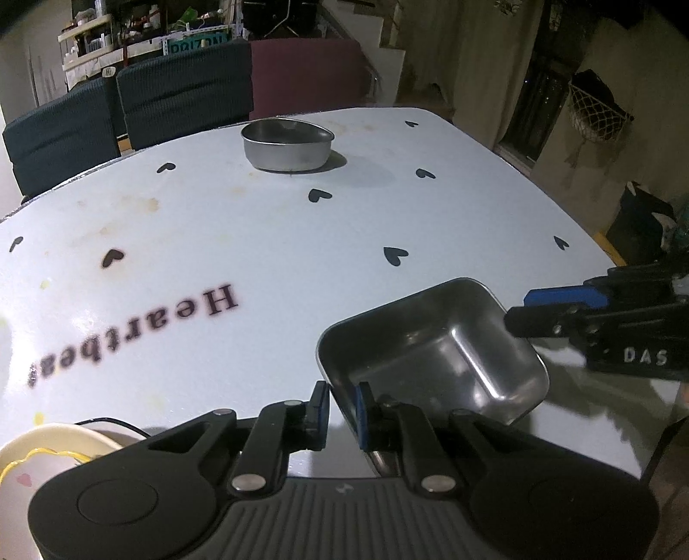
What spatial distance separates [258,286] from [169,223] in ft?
0.454

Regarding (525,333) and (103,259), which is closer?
(525,333)

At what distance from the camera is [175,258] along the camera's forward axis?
268 mm

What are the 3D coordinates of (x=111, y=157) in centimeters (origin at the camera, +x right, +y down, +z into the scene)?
(-60.5, -41.0, 60.1)

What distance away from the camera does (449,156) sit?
0.438 meters

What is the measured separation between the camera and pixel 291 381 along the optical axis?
8.51 inches

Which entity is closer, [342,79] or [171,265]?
[171,265]

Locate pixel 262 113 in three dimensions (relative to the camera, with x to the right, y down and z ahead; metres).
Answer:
(-0.429, -1.055, 1.413)

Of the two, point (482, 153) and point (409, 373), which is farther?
point (482, 153)

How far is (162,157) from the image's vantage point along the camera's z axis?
373 mm

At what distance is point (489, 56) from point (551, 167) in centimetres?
102.5

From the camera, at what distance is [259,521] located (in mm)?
48

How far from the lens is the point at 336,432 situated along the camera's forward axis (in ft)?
0.651

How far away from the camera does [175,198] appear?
318 mm

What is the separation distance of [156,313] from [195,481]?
220mm

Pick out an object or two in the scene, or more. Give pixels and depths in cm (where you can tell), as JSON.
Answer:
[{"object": "square steel tray", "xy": [435, 349], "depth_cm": 22.1}, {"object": "heart-shaped bowl", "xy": [286, 144]}]

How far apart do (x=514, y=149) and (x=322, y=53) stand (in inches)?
67.27

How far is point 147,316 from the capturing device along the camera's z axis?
0.230m
